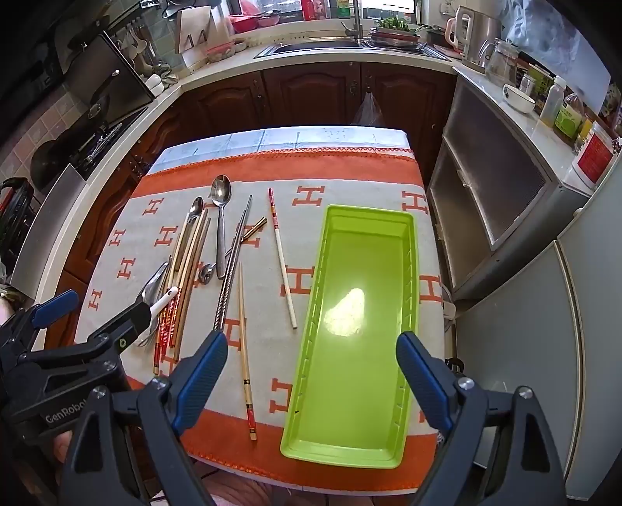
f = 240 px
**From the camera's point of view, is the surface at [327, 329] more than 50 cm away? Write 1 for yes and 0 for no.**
0

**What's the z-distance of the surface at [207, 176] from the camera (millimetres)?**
438 mm

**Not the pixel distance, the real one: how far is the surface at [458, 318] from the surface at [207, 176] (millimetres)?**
937 mm

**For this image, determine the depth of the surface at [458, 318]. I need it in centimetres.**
77.7 cm

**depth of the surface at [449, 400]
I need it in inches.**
2.6 in

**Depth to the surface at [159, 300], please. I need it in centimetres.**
30.4 cm

